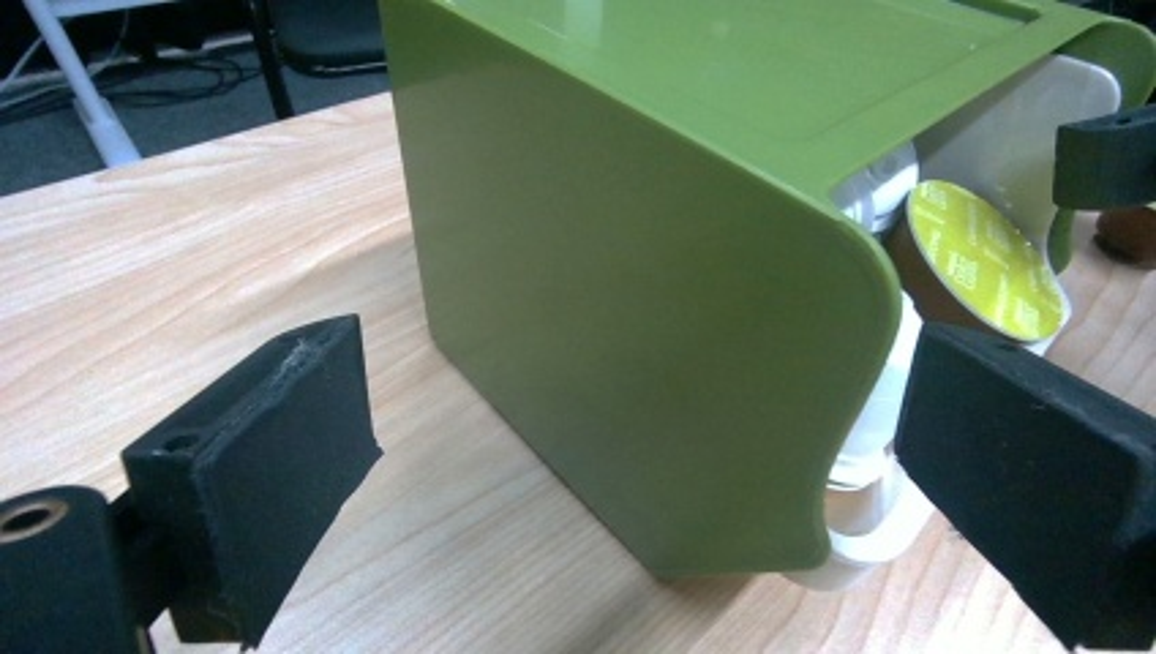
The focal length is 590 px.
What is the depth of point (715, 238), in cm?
9.4
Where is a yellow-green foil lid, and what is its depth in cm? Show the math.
Location: (985, 262)
Endpoints: (913, 190), (1054, 331)
Size in the image = √((1054 − 913)² + (331 − 190)²) = 199 px
Actual size ≈ 5.2 cm
Distance from the camera = focal length × actual size / size in the image = 590 × 5.2 / 199 = 15.4 cm
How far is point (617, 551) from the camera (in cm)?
17.6
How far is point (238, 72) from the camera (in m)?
1.649
